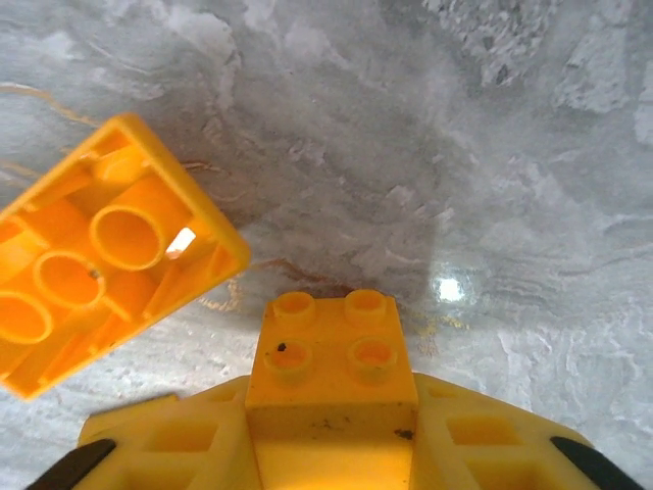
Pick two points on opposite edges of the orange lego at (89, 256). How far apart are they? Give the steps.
Real size ≈ 3.3 cm
Edge pixels: (42, 179), (136, 333)
Apparent size = sqrt((136 - 42)^2 + (333 - 179)^2) = 180 px
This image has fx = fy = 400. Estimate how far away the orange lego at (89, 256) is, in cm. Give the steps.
Depth = focal length * real size / apparent size = 400 * 3.3 / 180 = 7.3 cm
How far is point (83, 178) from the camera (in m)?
0.075
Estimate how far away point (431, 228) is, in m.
0.093
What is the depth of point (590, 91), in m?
0.078
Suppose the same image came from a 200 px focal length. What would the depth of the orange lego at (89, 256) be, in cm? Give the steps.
Depth = focal length * real size / apparent size = 200 * 3.3 / 180 = 3.7 cm
